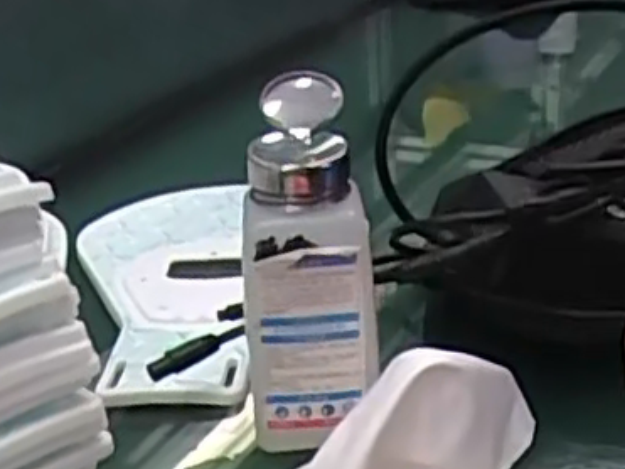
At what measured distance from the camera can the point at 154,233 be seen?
2.133ft

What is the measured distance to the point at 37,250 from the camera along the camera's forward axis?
0.39 meters

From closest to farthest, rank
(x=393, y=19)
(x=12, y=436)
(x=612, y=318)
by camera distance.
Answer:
(x=12, y=436) < (x=612, y=318) < (x=393, y=19)

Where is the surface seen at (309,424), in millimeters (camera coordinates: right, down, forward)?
(-1, 79, 435)

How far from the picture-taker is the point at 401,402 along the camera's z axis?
1.272 ft

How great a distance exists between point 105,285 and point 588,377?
0.873ft

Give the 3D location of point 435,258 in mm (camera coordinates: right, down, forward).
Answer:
(54, 11, 464)

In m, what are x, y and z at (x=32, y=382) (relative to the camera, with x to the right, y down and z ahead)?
(-0.106, 0.056, 0.396)

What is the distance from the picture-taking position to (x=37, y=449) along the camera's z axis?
40.8cm

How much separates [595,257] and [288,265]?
0.15m

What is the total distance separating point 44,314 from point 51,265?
0.73 inches

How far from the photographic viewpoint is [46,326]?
15.61 inches

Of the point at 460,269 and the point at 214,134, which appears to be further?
the point at 214,134

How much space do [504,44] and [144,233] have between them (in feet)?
2.40

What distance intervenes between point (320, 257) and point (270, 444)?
0.09 m

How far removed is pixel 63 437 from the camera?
1.359 ft

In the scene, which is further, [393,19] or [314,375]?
[393,19]

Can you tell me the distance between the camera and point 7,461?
1.320 feet

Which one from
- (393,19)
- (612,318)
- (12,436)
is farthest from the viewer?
(393,19)

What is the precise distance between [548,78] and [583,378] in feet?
3.15

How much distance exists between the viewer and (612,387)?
472 millimetres

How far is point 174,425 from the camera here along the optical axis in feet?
1.58
